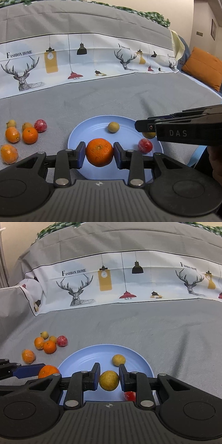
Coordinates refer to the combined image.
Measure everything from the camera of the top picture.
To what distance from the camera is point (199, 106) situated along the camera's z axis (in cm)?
55.0

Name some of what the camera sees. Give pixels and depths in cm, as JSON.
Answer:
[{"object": "red fruit", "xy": [145, 145], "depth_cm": 25.4}, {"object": "orange cushion", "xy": [203, 67], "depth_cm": 109.2}, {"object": "blue plate", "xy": [90, 130], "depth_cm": 29.7}]

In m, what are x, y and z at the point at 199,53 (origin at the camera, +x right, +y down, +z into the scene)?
(1.095, -0.696, 1.153)

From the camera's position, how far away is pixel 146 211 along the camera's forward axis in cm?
3.9

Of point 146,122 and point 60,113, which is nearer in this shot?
point 146,122

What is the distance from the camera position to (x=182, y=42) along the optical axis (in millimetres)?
1159

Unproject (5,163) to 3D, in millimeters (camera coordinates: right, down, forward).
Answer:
(-211, 105, 174)

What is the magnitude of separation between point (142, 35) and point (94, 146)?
94.0 cm

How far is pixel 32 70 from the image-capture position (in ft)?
1.615

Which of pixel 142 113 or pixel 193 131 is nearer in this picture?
pixel 193 131

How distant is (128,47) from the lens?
30.14 inches

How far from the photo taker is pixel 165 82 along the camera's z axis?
0.752m

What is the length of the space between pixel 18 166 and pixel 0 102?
44.0cm

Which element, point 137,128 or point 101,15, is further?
point 101,15

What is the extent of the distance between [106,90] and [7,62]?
1.527 ft

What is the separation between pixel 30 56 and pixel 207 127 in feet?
2.137

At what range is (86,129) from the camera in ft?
0.955

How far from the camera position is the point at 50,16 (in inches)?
17.40
